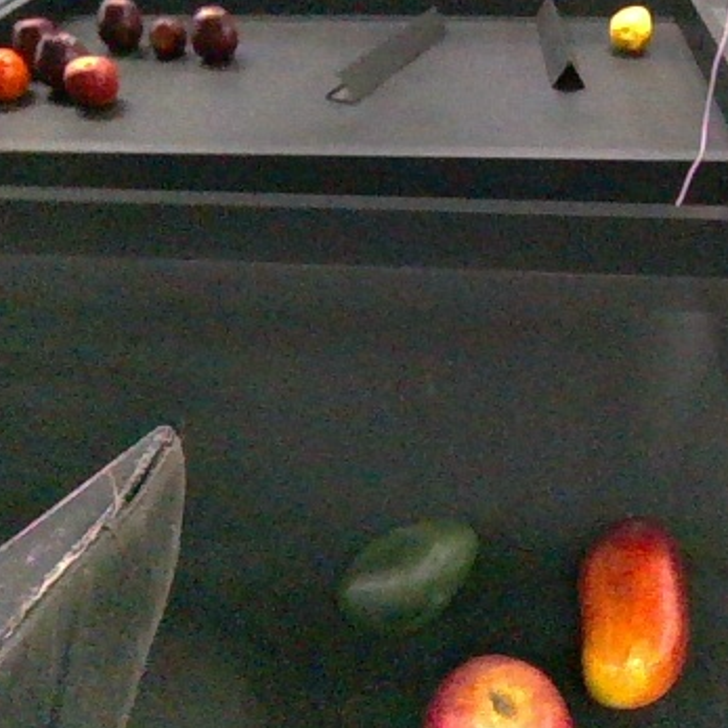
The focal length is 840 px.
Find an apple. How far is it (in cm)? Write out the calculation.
Pixel: (500, 718)
Edges: (429, 712), (569, 712)
Apparent size = 569 - 429 = 140 px
Real size ≈ 7.2 cm
Depth = focal length · real size / apparent size = 840 · 7.2 / 140 = 43.2 cm
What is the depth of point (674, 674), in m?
0.469
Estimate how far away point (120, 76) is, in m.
1.260
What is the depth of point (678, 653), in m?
0.470
